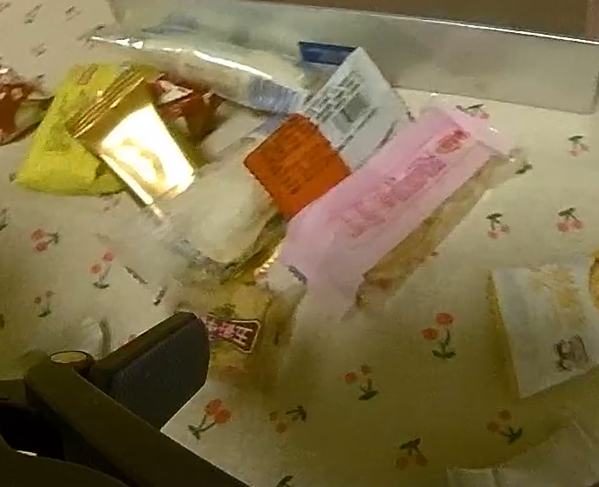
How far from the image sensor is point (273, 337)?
0.244 m

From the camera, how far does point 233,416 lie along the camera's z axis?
0.782 feet

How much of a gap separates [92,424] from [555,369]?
0.176 metres

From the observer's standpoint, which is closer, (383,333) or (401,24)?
(383,333)

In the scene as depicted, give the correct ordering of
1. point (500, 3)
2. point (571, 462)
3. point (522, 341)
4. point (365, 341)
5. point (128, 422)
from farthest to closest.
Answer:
point (500, 3) > point (365, 341) > point (522, 341) > point (571, 462) > point (128, 422)

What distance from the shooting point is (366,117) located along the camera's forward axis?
26.3 centimetres

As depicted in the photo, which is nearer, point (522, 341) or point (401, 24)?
point (522, 341)

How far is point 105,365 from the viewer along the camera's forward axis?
0.104m

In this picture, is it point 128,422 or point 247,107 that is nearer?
point 128,422

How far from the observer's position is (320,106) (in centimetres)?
25.3

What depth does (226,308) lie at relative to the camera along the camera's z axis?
0.240 m

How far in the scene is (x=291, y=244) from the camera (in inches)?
9.73

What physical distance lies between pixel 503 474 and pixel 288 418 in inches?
3.13

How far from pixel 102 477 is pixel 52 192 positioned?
271mm

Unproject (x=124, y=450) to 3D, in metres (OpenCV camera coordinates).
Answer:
(-0.021, 0.025, 0.073)

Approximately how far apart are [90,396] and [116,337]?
18.9cm

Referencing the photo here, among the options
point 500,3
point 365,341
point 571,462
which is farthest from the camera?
point 500,3

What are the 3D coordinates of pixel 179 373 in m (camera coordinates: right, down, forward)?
(-0.023, 0.025, 0.121)

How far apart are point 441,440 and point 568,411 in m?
0.046

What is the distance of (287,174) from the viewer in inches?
9.86

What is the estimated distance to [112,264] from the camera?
0.286 meters

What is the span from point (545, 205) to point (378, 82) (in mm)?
87

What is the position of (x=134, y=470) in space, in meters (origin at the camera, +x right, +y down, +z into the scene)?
(-0.019, 0.026, 0.069)
